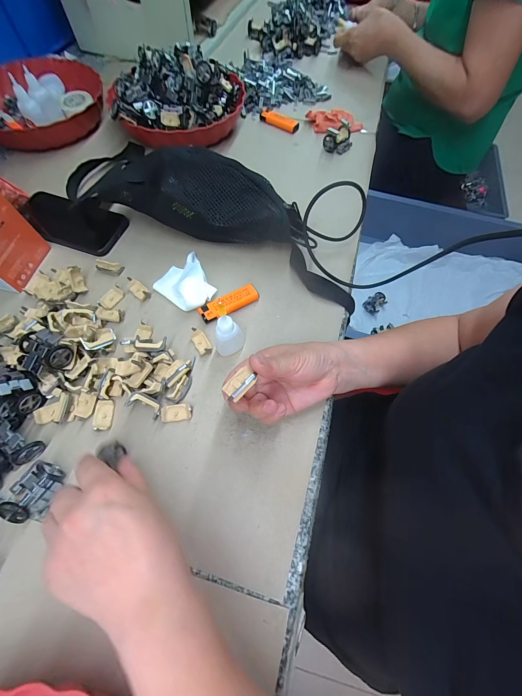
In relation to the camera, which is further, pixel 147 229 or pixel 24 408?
pixel 147 229

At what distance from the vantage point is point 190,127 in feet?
1.607

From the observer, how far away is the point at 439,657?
148 millimetres

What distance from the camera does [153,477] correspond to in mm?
289

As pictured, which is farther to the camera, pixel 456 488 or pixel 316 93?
pixel 316 93

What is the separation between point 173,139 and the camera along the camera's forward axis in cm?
48.6

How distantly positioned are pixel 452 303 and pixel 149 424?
755 millimetres

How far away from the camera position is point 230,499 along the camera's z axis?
28.0 cm

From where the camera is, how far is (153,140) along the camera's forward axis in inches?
19.52

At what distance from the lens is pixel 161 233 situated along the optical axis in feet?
1.392

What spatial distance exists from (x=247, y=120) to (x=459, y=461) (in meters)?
0.687

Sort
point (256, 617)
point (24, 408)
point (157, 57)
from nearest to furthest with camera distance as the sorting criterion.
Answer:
point (256, 617)
point (24, 408)
point (157, 57)

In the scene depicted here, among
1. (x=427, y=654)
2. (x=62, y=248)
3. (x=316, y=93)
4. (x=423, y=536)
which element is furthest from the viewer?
(x=316, y=93)

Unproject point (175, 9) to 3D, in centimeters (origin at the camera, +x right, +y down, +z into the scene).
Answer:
(-17.9, -70.9, 58.5)

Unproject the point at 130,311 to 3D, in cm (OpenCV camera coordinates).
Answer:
(-17.4, -4.9, 37.4)

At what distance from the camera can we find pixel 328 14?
2.570ft

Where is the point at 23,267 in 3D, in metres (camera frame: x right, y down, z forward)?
(-0.326, -0.110, 0.383)

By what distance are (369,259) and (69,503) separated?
0.776 meters

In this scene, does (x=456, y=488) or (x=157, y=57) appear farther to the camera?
(x=157, y=57)

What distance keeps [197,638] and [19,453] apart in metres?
0.243

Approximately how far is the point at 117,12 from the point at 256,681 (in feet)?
3.677

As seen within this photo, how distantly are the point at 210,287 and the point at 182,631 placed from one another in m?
0.319

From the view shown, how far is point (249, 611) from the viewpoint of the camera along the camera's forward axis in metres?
0.243
